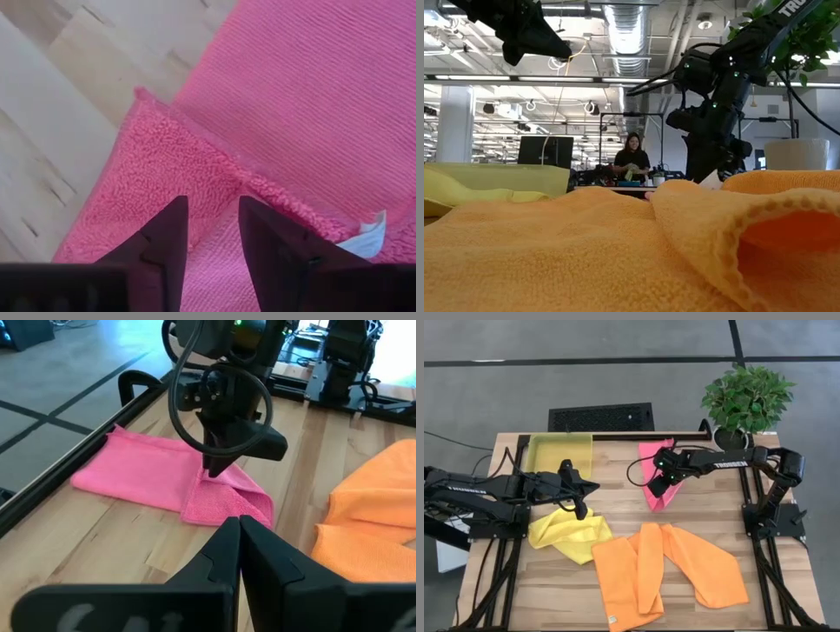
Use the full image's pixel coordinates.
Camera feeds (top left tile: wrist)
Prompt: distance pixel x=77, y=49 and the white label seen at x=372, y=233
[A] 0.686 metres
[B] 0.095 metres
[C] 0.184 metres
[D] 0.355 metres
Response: C

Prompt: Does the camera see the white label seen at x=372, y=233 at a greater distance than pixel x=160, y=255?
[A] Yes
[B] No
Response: A

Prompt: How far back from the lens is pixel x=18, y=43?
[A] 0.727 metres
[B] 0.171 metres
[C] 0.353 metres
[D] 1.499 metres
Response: B

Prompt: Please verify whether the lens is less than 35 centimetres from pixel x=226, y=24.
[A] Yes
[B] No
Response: A

